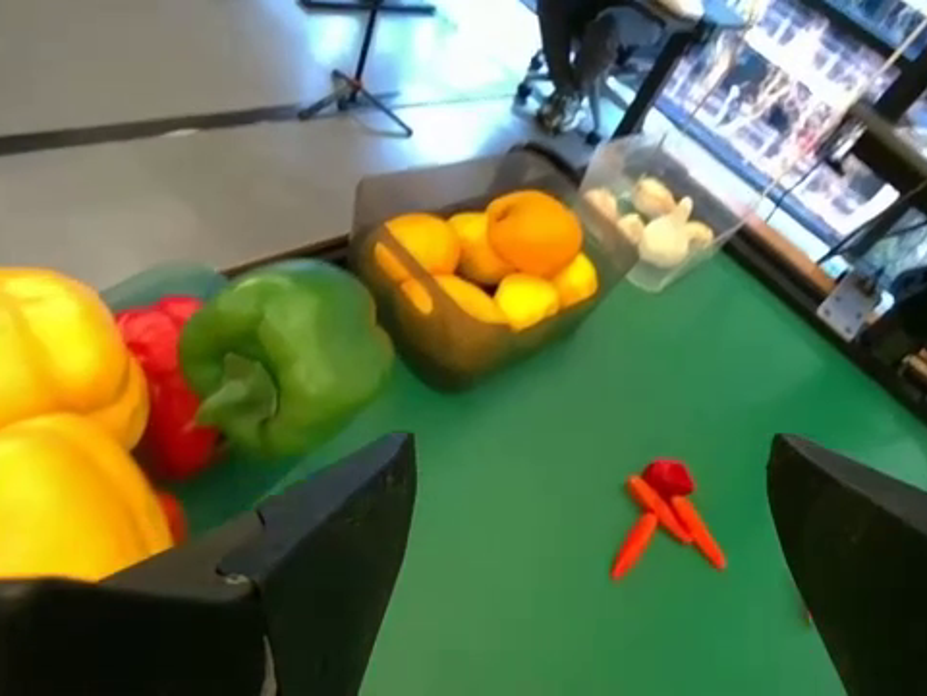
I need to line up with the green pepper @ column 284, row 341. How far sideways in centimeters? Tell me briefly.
Looks like 10.4 centimeters to the left.

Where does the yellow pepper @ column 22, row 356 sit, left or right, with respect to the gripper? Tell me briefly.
Left!

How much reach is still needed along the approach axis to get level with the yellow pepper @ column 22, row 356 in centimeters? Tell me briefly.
9.1 centimeters.

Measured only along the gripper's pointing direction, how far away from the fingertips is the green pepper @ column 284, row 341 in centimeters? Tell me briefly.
Around 12.3 centimeters forward.

